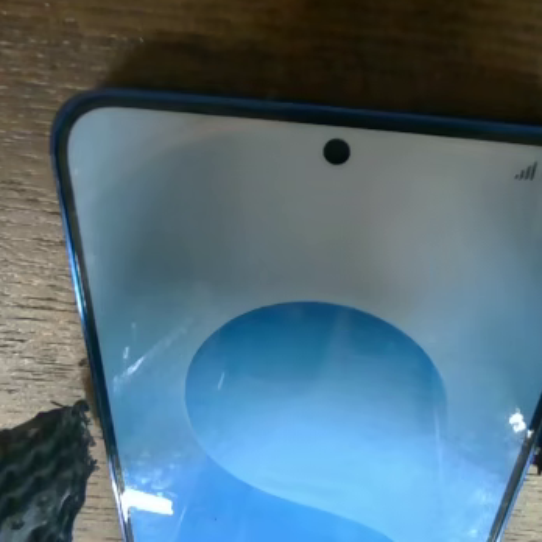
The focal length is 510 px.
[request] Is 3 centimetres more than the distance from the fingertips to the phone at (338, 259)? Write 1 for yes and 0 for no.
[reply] 0
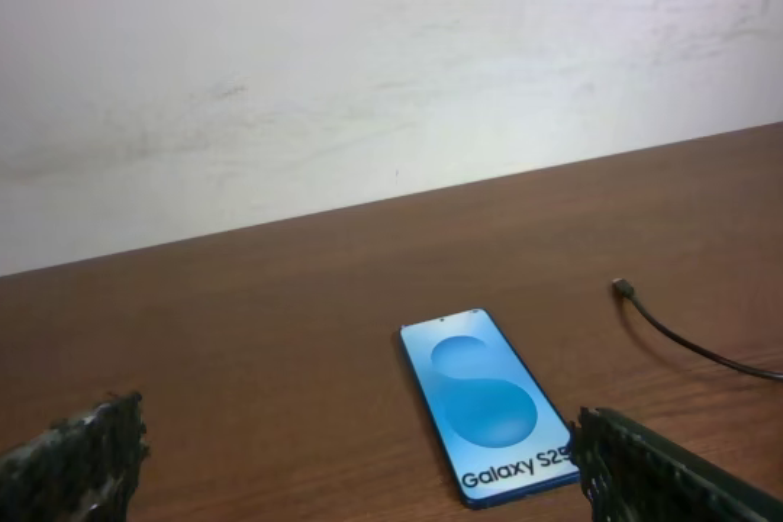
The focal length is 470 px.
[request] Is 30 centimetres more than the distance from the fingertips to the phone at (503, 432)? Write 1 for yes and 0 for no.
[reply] 1
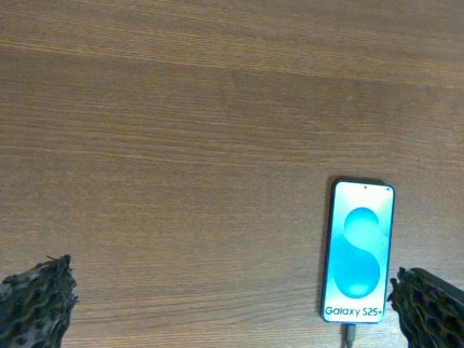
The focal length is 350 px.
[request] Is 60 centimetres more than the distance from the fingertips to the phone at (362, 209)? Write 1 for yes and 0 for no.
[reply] 1
